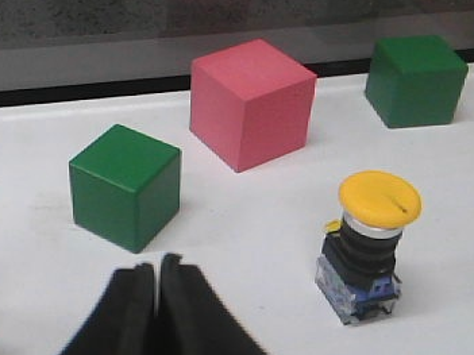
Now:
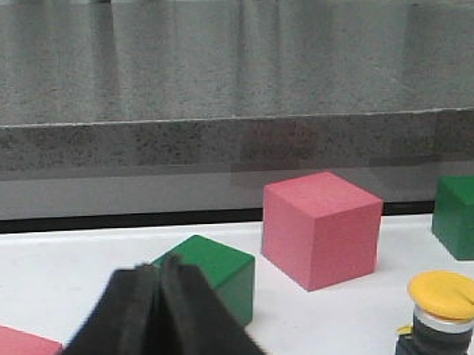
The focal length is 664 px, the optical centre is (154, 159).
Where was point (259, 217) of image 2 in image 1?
[187, 88]
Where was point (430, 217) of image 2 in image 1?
[364, 78]
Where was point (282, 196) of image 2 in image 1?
[211, 73]
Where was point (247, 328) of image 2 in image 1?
[174, 219]
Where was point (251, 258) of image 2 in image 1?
[178, 150]
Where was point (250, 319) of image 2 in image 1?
[177, 209]
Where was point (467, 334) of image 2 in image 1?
[396, 238]
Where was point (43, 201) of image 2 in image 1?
out of view
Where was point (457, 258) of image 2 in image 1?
[388, 126]
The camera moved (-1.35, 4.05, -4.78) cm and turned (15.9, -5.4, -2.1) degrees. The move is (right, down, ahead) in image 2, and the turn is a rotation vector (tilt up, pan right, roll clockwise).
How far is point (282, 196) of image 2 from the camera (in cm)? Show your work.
Match in image 1: (211, 73)
Lens distortion: small
With the camera's turn undone = (211, 73) rotated by (-15.9, 5.4, 2.1) degrees = (275, 262)
Parallax in y = 262 - 196 = 66 px
Pixels from centre = 262 - 159 = 103 px
Depth = (focal length * move down - pixels from centre * move ahead) / parallax = (664 * 4.05 - 103 * (-4.78)) / 66 = (2689.2 - (-492.34)) / 66 = 3181.54 / 66 = 48.2 cm
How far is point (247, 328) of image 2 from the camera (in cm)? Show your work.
Match in image 1: (174, 219)
Lens distortion: small
With the camera's turn undone = (174, 219) rotated by (-15.9, 5.4, 2.1) degrees = (235, 418)
Parallax in y = 418 - 328 = 90 px
Pixels from centre = 418 - 159 = 259 px
Depth = (focal length * move down - pixels from centre * move ahead) / parallax = (664 * 4.05 - 259 * (-4.78)) / 90 = (2689.2 - (-1238.02)) / 90 = 3927.22 / 90 = 43.6 cm
